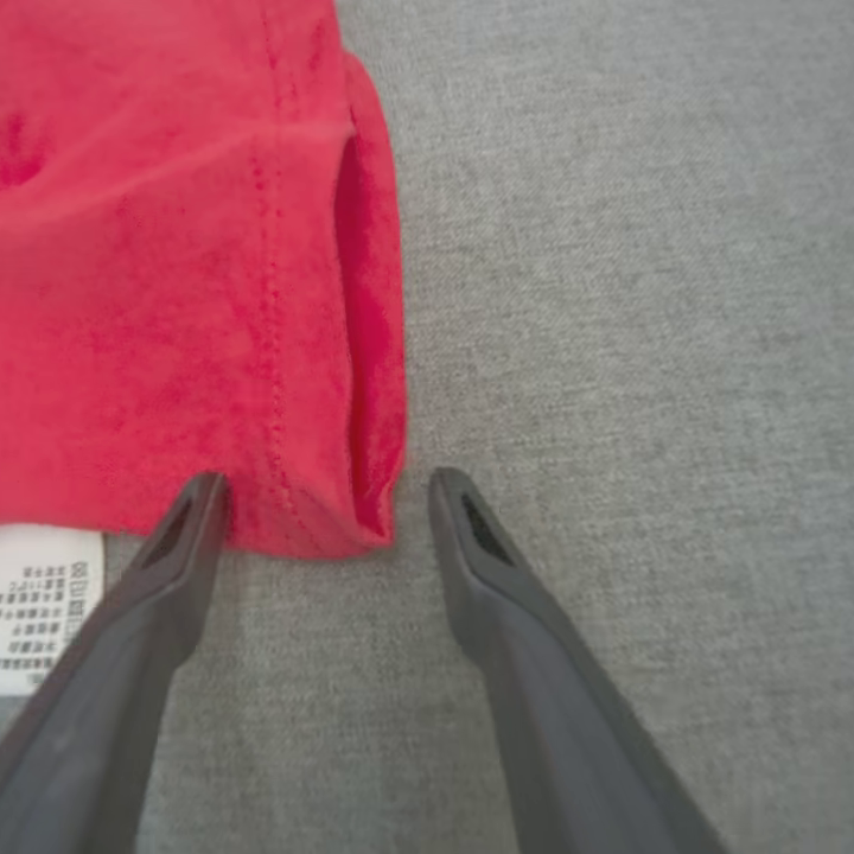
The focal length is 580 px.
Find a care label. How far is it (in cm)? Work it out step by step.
Position in the image: (26, 606)
Edges: (8, 695), (51, 527)
Size in the image = √((51 − 8)² + (695 − 527)²) = 173 px
Physical size ≈ 3.2 cm
Distance = focal length × physical size / size in the image = 580 × 3.2 / 173 = 10.7 cm
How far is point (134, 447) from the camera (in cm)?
11.2
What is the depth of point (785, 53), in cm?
11.9
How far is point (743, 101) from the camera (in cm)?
11.6
